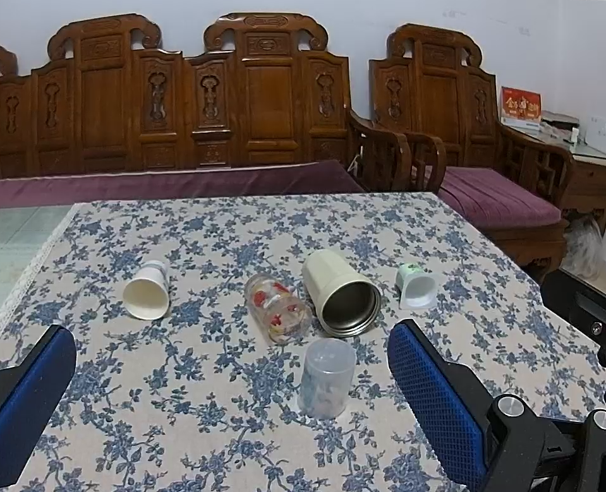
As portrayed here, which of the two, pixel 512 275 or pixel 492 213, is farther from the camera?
pixel 492 213

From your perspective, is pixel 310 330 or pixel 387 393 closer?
pixel 387 393

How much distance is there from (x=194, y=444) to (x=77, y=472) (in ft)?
0.435

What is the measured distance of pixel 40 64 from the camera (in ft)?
4.258

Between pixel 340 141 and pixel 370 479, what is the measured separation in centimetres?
145.0

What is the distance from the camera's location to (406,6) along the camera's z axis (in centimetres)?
149.9

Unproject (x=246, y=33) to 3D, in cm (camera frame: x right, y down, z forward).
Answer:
(-20.9, -87.6, 142.6)

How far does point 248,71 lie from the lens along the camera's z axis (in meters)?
1.479

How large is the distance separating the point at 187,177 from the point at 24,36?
105.3 centimetres

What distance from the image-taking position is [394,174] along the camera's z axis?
1.168 m

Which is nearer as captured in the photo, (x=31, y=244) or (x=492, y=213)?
(x=31, y=244)

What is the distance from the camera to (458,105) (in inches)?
66.16

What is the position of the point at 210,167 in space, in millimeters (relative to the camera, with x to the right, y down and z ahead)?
(-371, -318, 1522)

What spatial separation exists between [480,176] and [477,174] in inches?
0.88

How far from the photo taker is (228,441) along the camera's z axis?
0.377 metres

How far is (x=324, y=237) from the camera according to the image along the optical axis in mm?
806

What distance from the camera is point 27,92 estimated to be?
50.89 inches
